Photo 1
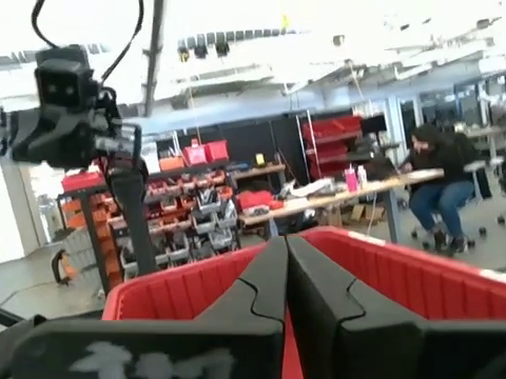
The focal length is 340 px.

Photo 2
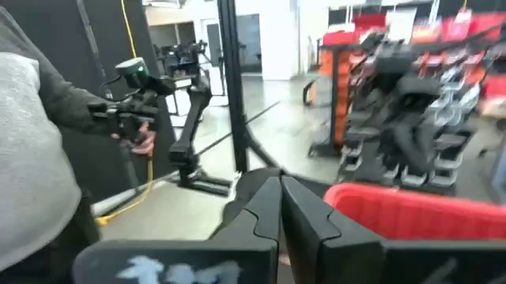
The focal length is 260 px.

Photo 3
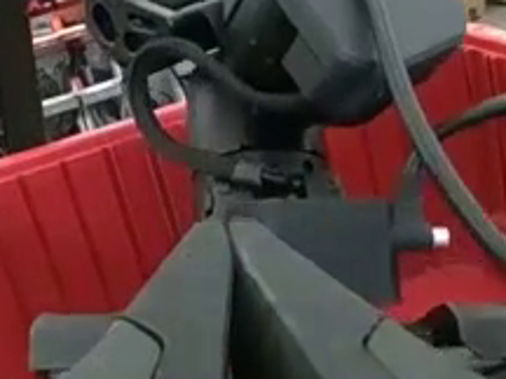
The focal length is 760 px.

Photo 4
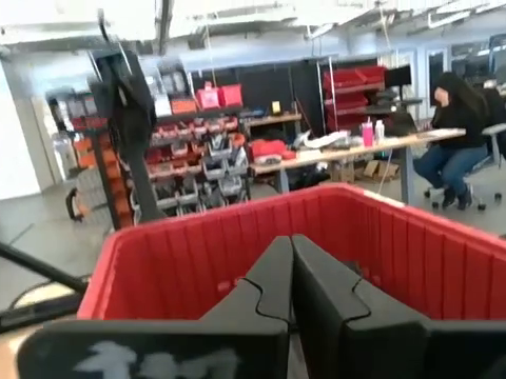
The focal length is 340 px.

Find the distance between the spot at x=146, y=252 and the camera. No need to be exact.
about 59cm
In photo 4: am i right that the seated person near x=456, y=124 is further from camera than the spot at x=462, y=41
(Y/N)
N
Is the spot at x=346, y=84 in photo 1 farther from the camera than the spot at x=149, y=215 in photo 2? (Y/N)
Y
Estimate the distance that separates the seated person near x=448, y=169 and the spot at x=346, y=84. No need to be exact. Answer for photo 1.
about 275cm
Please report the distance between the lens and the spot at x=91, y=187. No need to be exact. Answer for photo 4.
about 262cm
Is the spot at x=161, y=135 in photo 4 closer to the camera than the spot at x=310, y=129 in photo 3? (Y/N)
N
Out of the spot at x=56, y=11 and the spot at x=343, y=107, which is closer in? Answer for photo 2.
the spot at x=56, y=11
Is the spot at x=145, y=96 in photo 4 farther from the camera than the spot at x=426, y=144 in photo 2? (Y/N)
Y
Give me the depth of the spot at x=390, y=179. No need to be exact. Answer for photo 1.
about 302cm
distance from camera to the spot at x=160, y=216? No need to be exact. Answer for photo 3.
about 57cm
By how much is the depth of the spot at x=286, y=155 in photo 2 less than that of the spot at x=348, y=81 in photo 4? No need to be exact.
153cm
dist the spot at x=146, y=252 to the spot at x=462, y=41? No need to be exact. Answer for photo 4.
about 604cm
